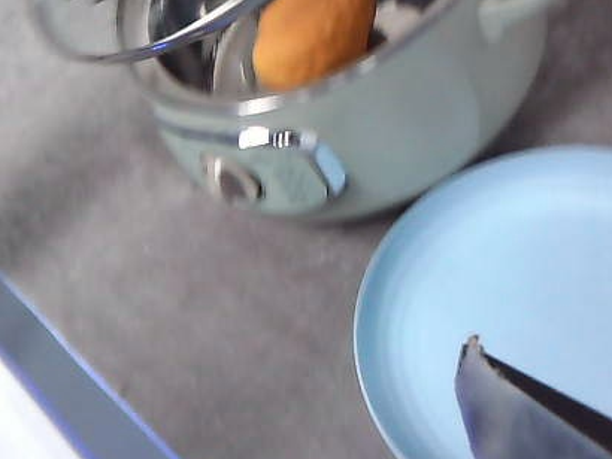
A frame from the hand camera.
Operator: If the camera were level and pointing due north, would the plate seen at (544, 307) be toward the east or west?
Robot: East
Operator: If the camera pans left, will the plate seen at (544, 307) drift toward the middle of the frame?
Robot: No
Operator: Discarding the one that sits higher in the picture, which of the steamer or the golden-brown potato is kept?
Robot: The steamer
